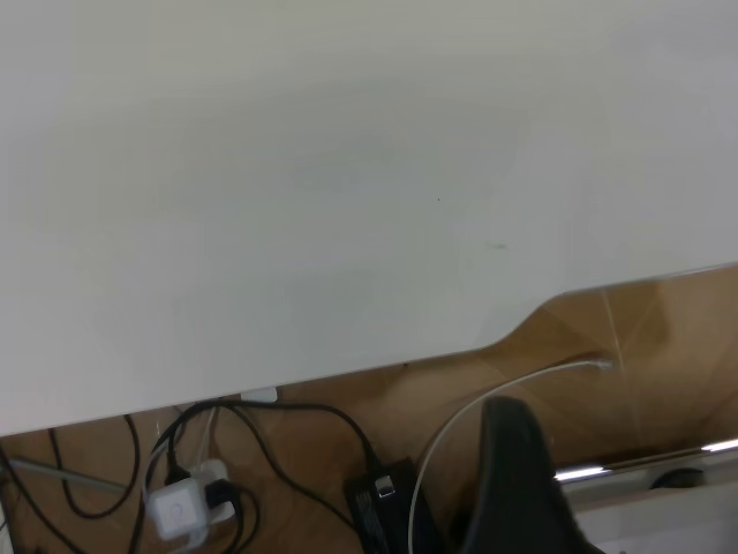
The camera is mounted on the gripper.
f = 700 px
What's the depth of point column 445, row 455 in this frame? Round it.

about 4 feet

Can you tell me which is farther away, point column 194, row 172 or point column 189, row 459?

point column 189, row 459

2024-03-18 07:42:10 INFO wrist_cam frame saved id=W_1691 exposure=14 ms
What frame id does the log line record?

W_1691

Tell me the distance from the viewpoint to the point seen at column 186, row 507. Round it.

about 4 feet

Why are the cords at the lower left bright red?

They aren't red; the cords there are mostly black, with some white or grey.

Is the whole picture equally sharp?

No, the dark shape at the bottom edge is blurry while the cables nearby look clearer.

Any idea how far point column 19, row 291 is from point column 445, row 455? Round it.

about 3 feet

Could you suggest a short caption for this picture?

Pale surface above a tangle of cables

